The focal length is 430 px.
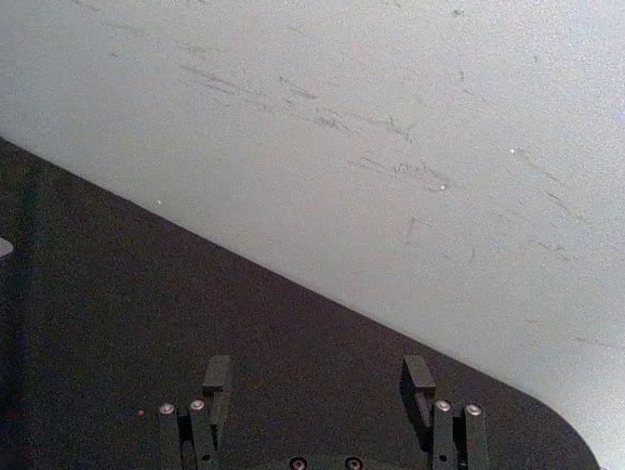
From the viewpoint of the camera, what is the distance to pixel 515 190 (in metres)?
0.37

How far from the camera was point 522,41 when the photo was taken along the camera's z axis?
332mm

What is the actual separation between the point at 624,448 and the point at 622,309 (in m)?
0.16

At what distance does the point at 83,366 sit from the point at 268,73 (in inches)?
11.17

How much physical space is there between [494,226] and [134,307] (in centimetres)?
31.7

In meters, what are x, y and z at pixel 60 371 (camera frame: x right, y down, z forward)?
(-0.159, 0.086, 0.260)

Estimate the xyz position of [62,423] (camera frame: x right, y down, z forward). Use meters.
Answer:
(-0.142, 0.107, 0.235)

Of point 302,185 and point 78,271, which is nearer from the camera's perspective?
point 78,271

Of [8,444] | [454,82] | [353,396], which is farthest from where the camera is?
[454,82]

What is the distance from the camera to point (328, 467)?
101mm

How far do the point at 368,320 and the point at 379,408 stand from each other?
0.11 meters

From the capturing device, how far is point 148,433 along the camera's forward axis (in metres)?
0.25

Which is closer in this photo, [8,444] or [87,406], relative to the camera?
[8,444]

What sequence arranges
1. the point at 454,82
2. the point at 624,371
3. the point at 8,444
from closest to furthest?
the point at 8,444
the point at 454,82
the point at 624,371

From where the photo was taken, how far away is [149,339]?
307mm

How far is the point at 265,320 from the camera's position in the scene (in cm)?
37.2

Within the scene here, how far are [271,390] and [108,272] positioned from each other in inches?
6.65

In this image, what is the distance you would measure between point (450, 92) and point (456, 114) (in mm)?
19

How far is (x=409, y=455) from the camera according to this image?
0.995 ft

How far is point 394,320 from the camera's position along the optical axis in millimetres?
449

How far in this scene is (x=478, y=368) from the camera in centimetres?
44.7

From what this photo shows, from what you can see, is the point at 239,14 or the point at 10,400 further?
the point at 239,14

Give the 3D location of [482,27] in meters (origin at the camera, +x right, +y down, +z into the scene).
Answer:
(0.133, -0.162, 0.335)
